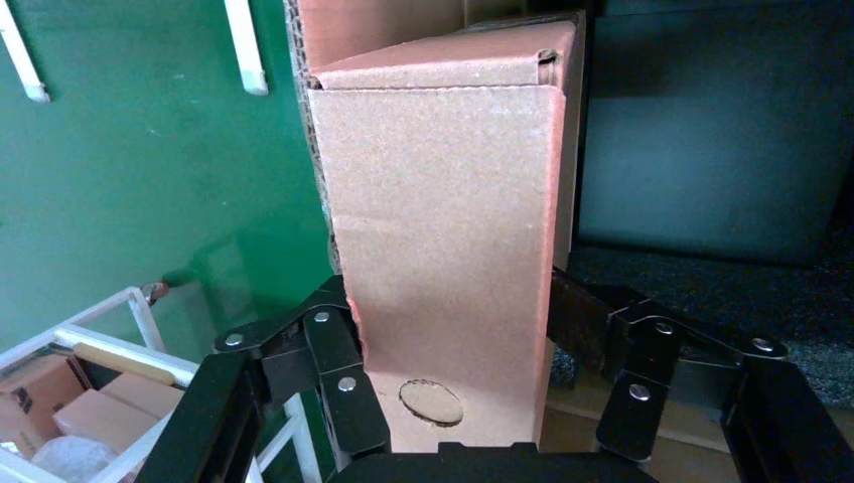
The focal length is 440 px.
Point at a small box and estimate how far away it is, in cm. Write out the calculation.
Position in the image: (146, 394)
Edge pixels: (134, 408), (147, 379)
Apparent span = √((147 − 134)² + (408 − 379)²) = 32 px
Real span ≈ 7.9 cm
Distance = focal length × real span / apparent span = 440 × 7.9 / 32 = 108.6 cm
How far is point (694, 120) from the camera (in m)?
0.318
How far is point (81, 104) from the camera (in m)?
1.269
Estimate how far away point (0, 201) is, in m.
1.771
